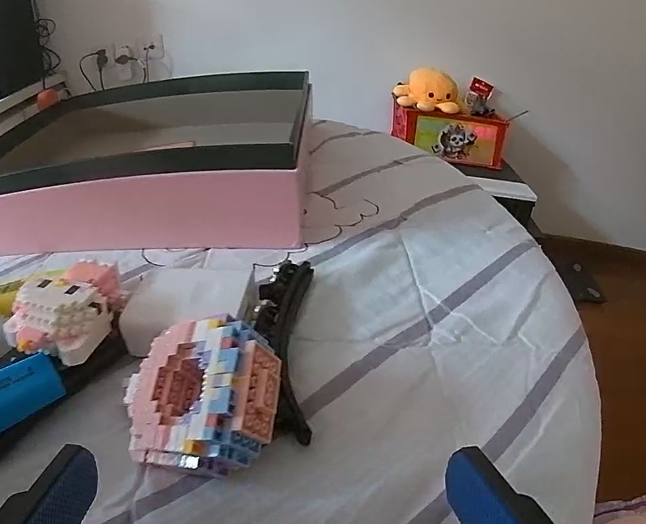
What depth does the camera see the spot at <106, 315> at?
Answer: 14.6cm
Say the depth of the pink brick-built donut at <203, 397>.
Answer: 11.0cm
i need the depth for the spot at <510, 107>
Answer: 127.1cm
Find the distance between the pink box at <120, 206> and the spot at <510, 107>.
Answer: 140.4cm
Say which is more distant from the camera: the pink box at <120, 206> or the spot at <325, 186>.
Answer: the spot at <325, 186>
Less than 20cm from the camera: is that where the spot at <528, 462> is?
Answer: yes
